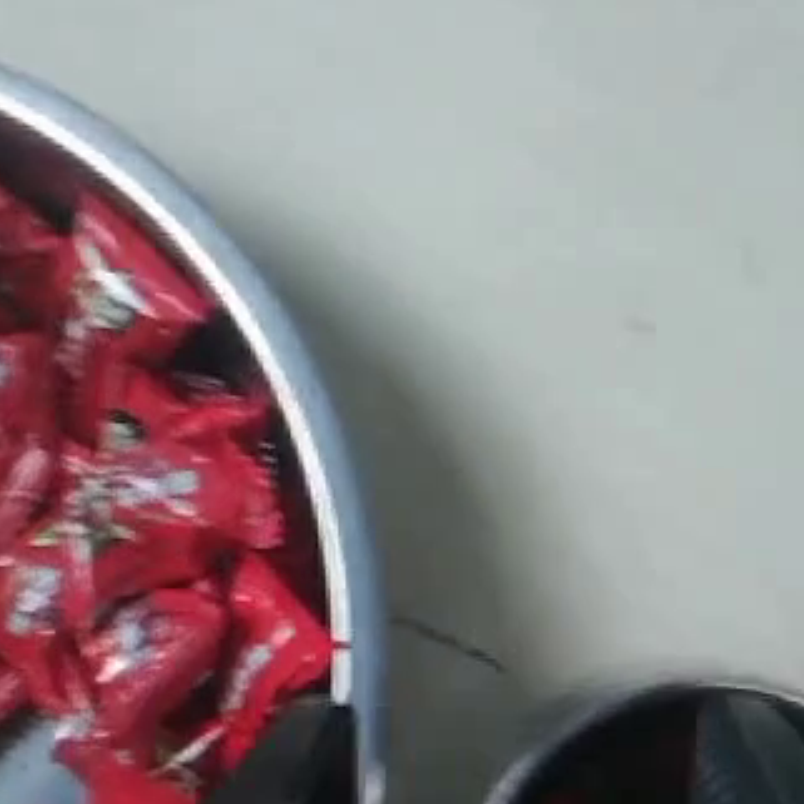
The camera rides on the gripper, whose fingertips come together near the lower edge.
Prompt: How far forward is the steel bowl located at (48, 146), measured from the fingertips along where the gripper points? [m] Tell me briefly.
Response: Roughly 0.125 m.

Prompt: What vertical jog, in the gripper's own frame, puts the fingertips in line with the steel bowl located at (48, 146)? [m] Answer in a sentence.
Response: Move the gripper 0.047 m up.

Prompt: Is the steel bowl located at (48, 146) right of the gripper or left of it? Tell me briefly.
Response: From what I can see, left.

